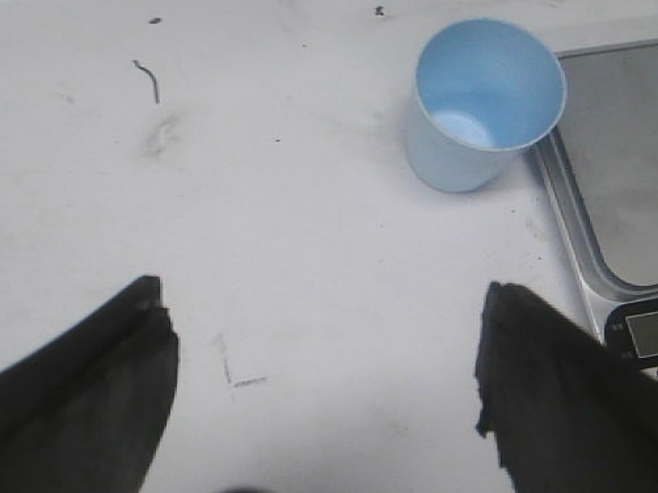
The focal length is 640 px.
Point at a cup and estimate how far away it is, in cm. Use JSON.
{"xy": [489, 95], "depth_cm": 37.7}
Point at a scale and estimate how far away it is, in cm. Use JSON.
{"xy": [646, 157], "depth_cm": 35.5}
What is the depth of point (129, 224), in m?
0.361
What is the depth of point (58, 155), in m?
0.375
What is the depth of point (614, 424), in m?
0.076
